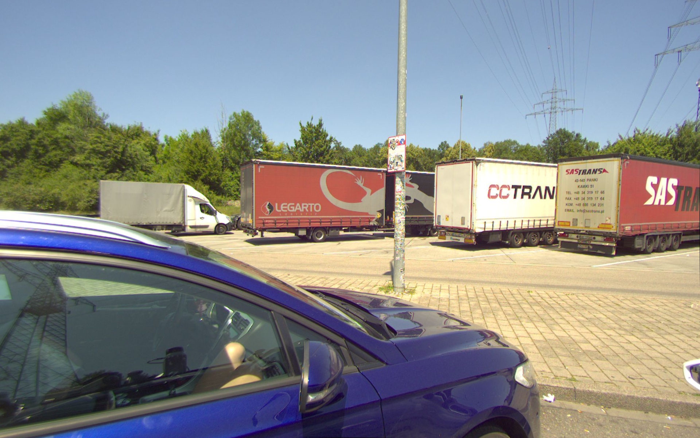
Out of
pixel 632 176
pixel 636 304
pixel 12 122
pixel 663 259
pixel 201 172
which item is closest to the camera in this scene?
pixel 636 304

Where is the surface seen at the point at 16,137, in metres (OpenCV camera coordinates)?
(-35.11, -8.49, 37.53)

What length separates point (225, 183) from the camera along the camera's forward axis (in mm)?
40665

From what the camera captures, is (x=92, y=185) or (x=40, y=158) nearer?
(x=92, y=185)

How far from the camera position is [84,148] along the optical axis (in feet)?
118

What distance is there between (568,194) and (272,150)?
112ft

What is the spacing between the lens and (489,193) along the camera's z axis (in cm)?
1634

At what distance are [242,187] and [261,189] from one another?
5.64 feet

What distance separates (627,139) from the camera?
3836cm

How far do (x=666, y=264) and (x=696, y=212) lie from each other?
9531 millimetres

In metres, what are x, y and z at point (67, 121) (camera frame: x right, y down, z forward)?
(-31.37, -10.56, 39.44)

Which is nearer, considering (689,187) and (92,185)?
(689,187)

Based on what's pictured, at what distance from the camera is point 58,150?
132 feet

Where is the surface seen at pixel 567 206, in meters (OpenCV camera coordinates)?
(9.49, -0.64, 15.83)

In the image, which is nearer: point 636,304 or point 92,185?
point 636,304

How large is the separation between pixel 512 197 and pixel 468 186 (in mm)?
2904

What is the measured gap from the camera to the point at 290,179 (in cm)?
1817

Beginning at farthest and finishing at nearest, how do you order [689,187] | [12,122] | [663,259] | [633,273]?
[12,122]
[689,187]
[663,259]
[633,273]

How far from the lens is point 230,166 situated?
4124cm

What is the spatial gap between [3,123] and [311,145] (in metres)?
33.7

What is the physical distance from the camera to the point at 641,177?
15244 mm

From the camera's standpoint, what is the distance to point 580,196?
50.3 feet

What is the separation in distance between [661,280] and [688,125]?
39179 millimetres
